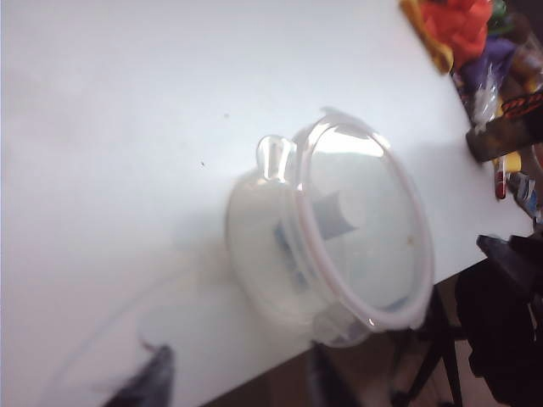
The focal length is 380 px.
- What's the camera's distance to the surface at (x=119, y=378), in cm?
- 20.6 cm
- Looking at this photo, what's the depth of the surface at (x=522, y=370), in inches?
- 51.2 in
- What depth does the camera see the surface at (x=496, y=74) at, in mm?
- 840 mm
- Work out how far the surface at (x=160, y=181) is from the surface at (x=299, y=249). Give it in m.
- 0.108 m
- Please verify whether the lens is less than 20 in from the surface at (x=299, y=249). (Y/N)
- Y
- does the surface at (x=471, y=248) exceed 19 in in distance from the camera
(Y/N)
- Y
